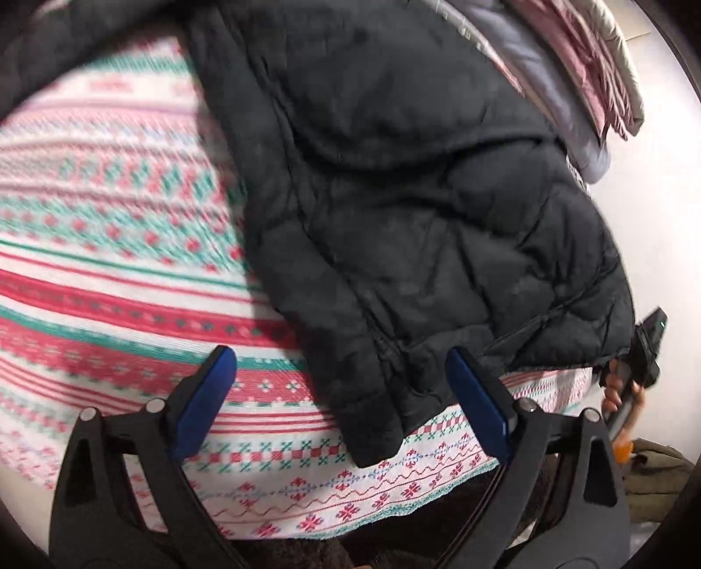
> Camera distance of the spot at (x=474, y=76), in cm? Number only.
11.3
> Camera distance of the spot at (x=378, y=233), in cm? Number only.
13.1
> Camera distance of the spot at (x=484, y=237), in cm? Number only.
14.5
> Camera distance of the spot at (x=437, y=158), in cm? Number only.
12.9
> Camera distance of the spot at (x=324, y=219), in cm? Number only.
12.7
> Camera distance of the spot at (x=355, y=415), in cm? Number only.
11.7
